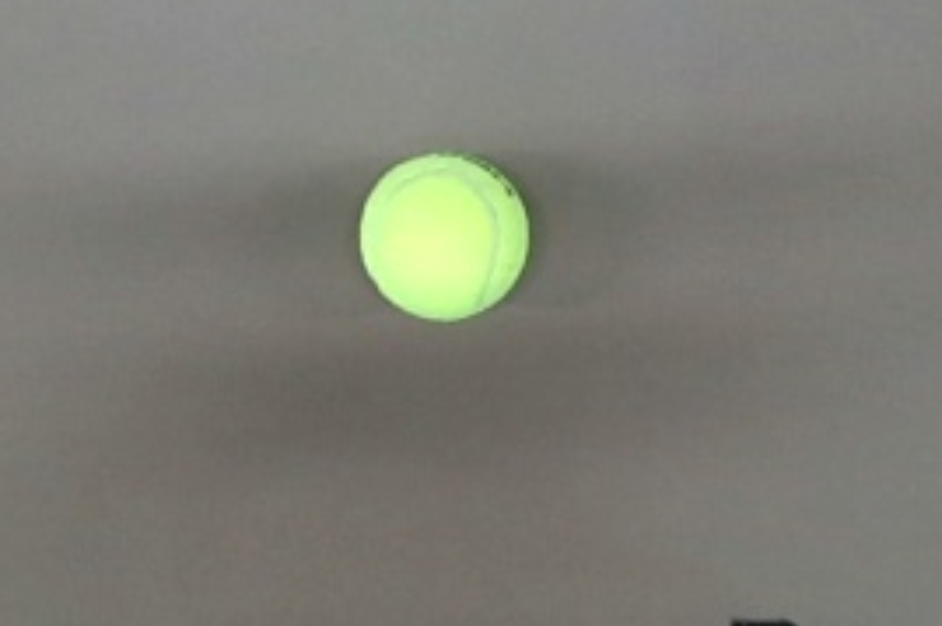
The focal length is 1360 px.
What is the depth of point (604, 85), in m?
0.552
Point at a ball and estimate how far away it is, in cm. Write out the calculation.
Location: (446, 236)
Edge pixels: (358, 239), (530, 239)
Size in the image = 530 − 358 = 172 px
Real size ≈ 6.2 cm
Distance = focal length × real size / size in the image = 1360 × 6.2 / 172 = 49.0 cm
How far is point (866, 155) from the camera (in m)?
0.552
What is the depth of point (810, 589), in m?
0.582
